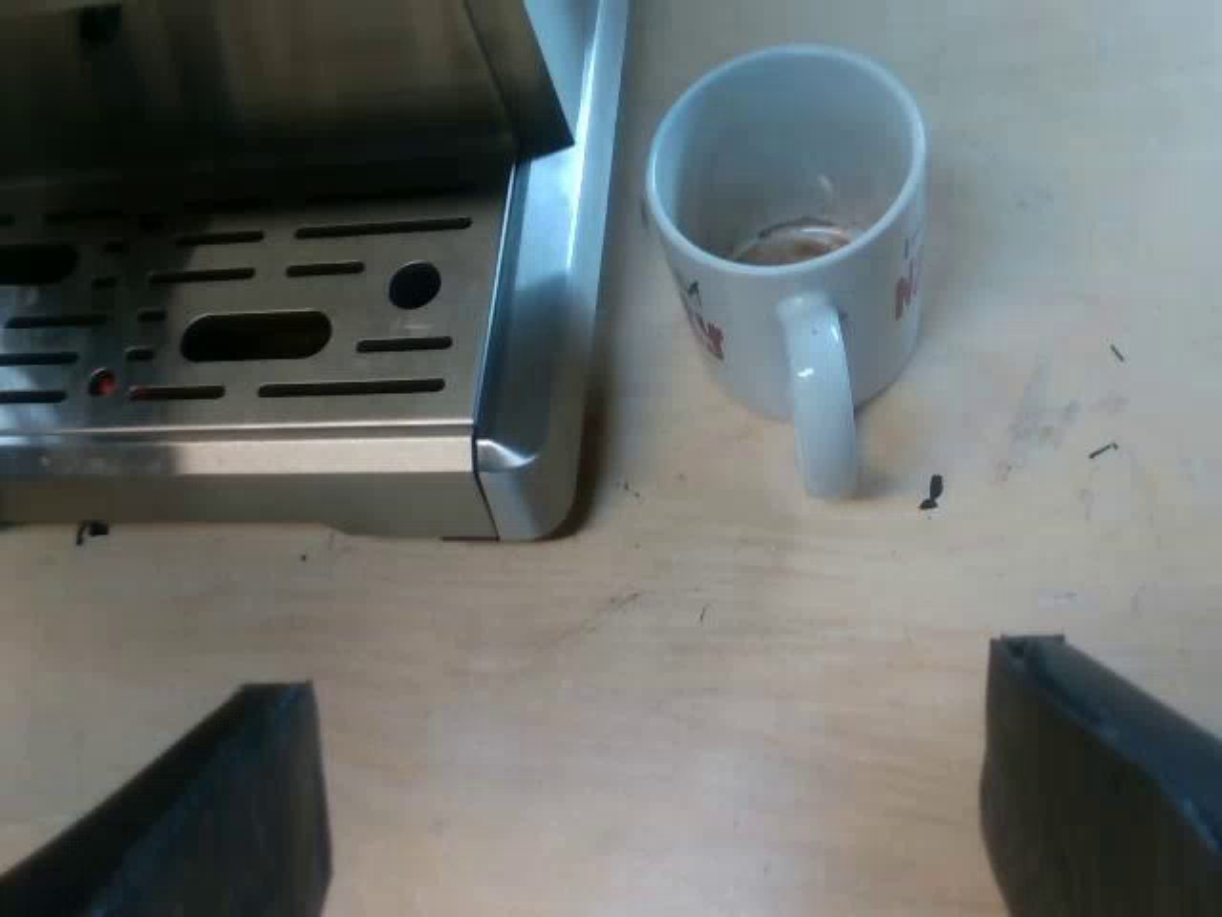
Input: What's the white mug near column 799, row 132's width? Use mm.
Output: I'd estimate 78 millimeters.
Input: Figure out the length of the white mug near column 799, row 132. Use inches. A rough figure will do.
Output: I'd say 5 inches.
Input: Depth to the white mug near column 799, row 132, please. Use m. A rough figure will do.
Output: I'd say 0.39 meters.
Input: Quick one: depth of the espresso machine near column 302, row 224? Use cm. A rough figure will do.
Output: I'd say 43 centimeters.
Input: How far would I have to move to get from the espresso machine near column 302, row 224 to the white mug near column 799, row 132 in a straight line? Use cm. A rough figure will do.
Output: Roughly 18 centimeters.
